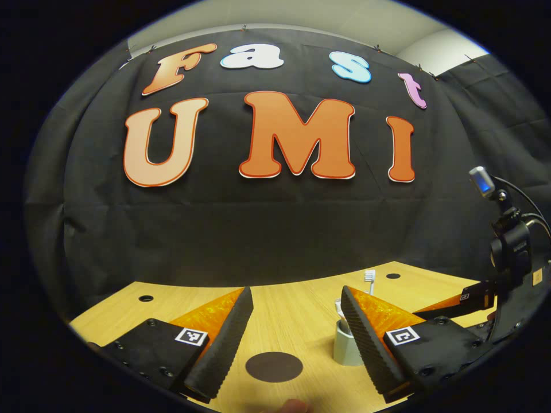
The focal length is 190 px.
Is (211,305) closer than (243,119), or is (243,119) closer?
(211,305)

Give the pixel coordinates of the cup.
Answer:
(346, 344)

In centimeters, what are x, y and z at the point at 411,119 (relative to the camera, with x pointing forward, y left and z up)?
(58.7, -61.7, 47.9)

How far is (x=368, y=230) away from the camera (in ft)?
2.045

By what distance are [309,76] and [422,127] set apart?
0.612m

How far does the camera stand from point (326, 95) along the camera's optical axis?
0.513m

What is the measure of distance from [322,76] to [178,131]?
21.17 inches

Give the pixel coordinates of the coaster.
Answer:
(274, 367)

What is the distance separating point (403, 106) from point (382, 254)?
2.576 ft

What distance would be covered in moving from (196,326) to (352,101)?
0.763 m

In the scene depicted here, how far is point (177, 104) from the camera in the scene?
444 mm

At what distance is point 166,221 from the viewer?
1.648 ft

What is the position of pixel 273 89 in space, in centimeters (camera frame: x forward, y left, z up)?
(48.4, 1.9, 43.3)

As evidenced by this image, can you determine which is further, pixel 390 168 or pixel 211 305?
pixel 390 168

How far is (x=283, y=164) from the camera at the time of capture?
1.764 ft

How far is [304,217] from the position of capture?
57.6 centimetres

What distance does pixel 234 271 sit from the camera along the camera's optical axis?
56.6cm

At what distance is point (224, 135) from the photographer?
48.8cm

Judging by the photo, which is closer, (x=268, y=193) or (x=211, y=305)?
(x=211, y=305)
